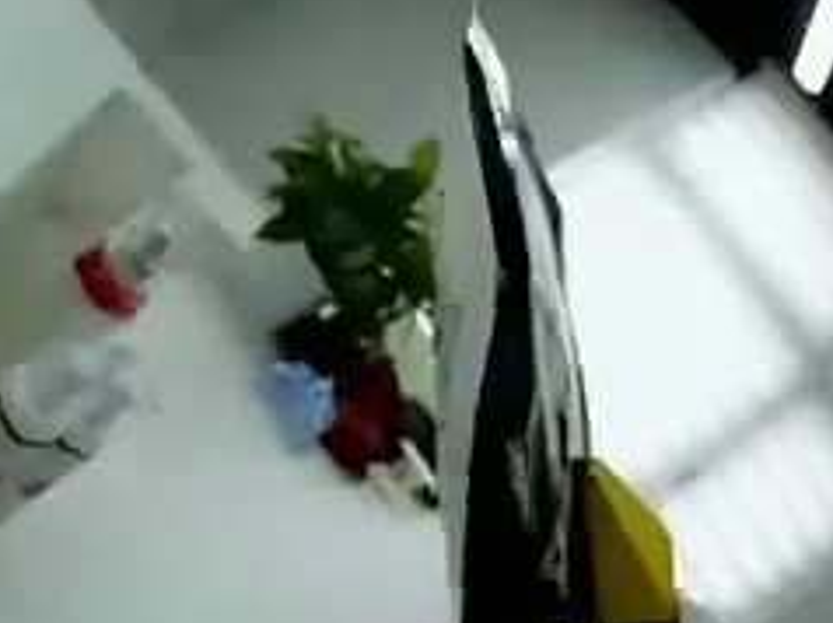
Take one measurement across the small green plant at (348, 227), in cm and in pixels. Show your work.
Actual span ≈ 29.9 cm
Opposite edges: (346, 330), (351, 137)
Apparent span = √((351 - 346)² + (330 - 137)²) = 193 px
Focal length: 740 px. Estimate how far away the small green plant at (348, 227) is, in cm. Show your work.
Distance from the camera = focal length · actual span / apparent span = 740 · 29.9 / 193 = 114.6 cm
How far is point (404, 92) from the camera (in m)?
2.685
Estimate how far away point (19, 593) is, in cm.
27.9
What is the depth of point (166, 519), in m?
0.472
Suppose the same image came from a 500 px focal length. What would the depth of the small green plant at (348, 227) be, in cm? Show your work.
Distance from the camera = focal length · actual span / apparent span = 500 · 29.9 / 193 = 77.5 cm
